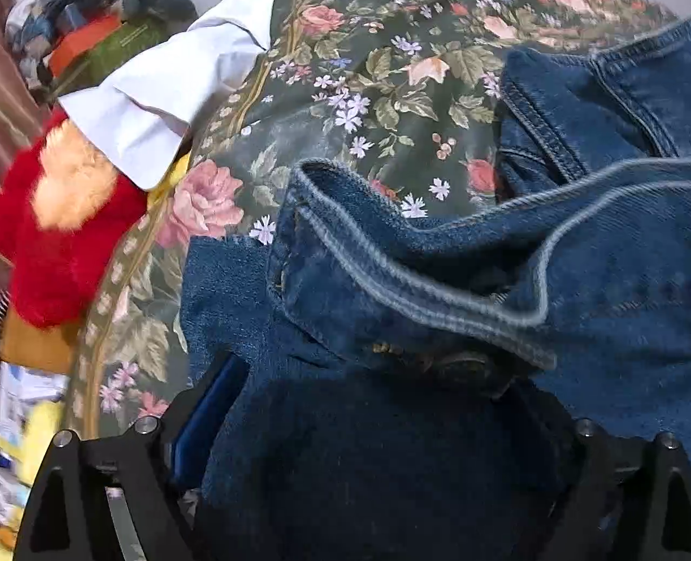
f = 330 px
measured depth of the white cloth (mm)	272
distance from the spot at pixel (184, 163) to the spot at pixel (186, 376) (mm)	200
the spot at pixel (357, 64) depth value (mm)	230
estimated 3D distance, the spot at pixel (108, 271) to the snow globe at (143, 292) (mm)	Not in view
